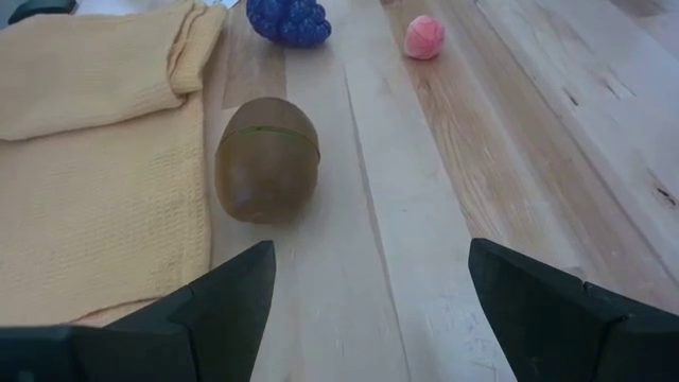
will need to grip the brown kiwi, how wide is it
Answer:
4.8 cm
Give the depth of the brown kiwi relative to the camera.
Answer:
15.4 cm
